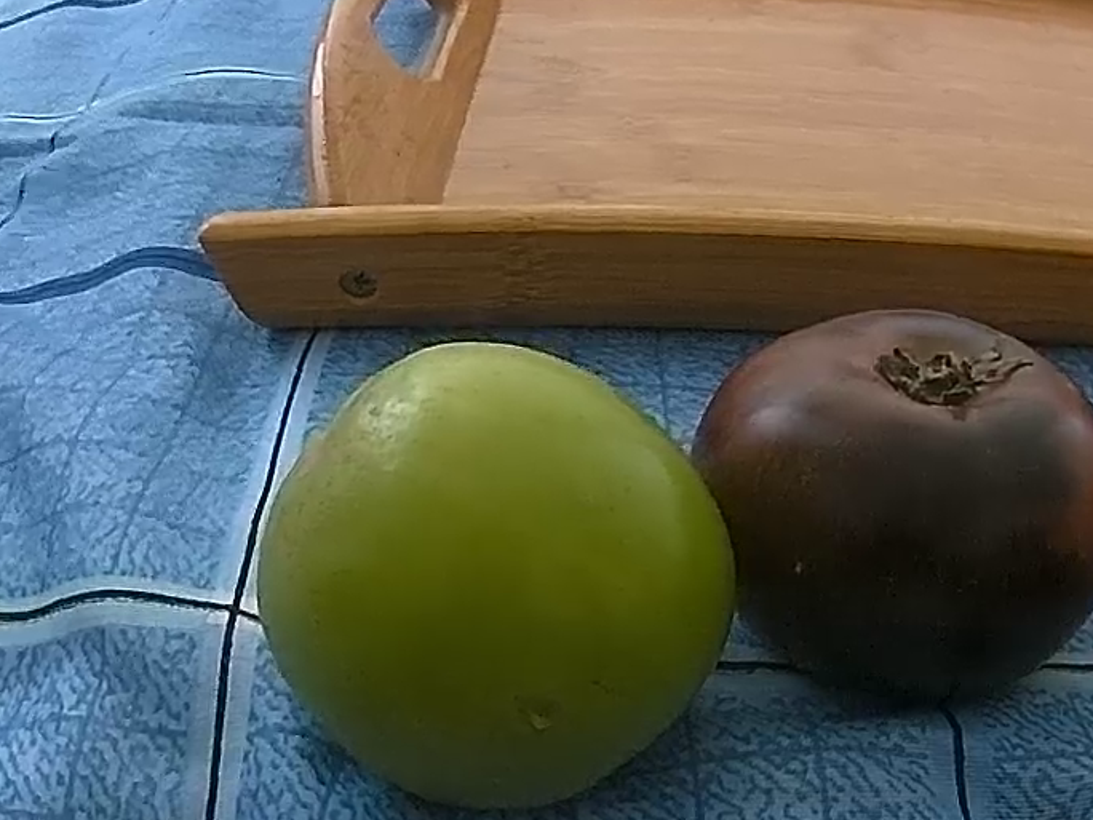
Hey, how wide's the round green fruit at column 499, row 571? Use a full sentence.
A grasp on the round green fruit at column 499, row 571 requires a jaw opening of about 5.4 cm.

Which one is more in the foreground, the round green fruit at column 499, row 571 or the wooden tray at column 686, row 123? Use a full sentence.
The round green fruit at column 499, row 571 and the wooden tray at column 686, row 123 differ in depth, and the closer of them is the round green fruit.

